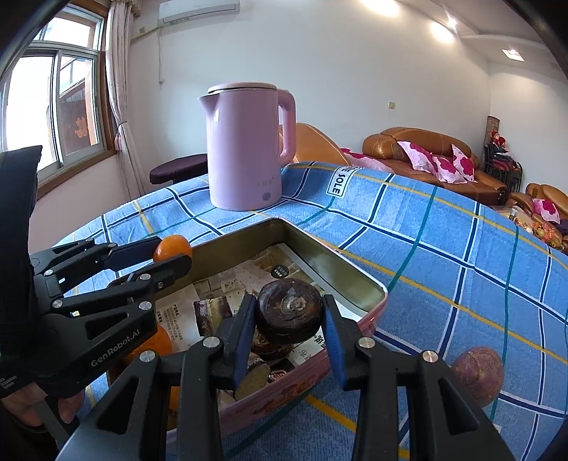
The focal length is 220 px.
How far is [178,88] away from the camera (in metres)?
1.49

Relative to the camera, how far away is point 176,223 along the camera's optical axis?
33.3cm

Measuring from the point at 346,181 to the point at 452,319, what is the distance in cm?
26.6

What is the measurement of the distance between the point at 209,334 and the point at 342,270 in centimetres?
11.9

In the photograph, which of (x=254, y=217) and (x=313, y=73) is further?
(x=313, y=73)

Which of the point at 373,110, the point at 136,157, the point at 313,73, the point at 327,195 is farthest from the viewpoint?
the point at 373,110

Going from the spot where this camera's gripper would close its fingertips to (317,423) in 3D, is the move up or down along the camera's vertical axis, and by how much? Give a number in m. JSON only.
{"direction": "down", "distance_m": 0.081}

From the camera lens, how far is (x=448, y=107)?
6.557ft

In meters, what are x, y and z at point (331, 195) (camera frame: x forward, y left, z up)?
(0.362, -0.076, 0.084)

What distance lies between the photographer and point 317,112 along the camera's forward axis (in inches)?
76.20

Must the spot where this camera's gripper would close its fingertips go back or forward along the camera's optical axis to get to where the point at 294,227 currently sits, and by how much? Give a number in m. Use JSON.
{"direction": "forward", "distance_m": 0.090}

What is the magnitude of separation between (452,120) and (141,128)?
13.011 ft

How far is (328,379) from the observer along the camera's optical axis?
13.4cm

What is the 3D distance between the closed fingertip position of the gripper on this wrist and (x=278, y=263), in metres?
0.11

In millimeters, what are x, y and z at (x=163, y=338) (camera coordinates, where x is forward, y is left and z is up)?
(135, 94, -71)

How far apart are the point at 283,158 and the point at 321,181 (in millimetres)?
105

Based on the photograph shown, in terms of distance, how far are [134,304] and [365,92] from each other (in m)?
2.64

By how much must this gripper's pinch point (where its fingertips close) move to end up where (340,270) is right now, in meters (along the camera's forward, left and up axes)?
(0.053, -0.045, 0.014)

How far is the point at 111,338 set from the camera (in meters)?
0.07

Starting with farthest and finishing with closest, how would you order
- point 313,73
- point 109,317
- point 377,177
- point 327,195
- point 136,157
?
point 313,73 → point 136,157 → point 327,195 → point 377,177 → point 109,317

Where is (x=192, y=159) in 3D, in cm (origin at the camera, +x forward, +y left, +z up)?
(170.4, 83.8, 75.5)

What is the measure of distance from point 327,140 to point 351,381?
46.47 inches

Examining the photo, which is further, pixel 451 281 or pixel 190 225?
pixel 190 225

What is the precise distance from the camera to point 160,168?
158.2cm

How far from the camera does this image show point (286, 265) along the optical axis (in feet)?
0.77

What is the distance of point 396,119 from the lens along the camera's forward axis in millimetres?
2070

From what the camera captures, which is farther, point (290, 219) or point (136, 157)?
point (136, 157)
